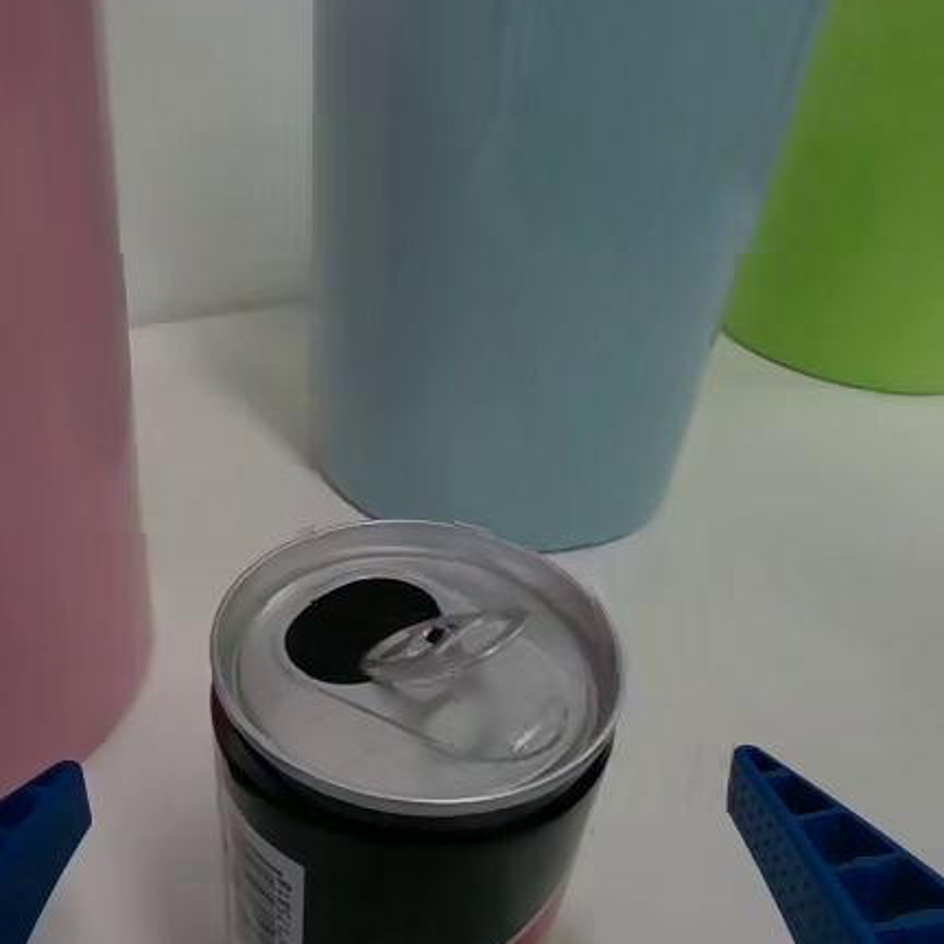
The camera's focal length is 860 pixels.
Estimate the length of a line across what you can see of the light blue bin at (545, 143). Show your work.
True size ≈ 14.0 cm
Edges: (315, 192), (761, 192)
Size in the image = 761 − 315 = 446 px
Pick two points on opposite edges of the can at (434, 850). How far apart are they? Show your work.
True size ≈ 4.6 cm
Edges: (223, 850), (575, 850)
Size in the image = 575 − 223 = 352 px
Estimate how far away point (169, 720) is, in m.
0.23
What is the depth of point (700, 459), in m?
0.38
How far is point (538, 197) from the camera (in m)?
0.24
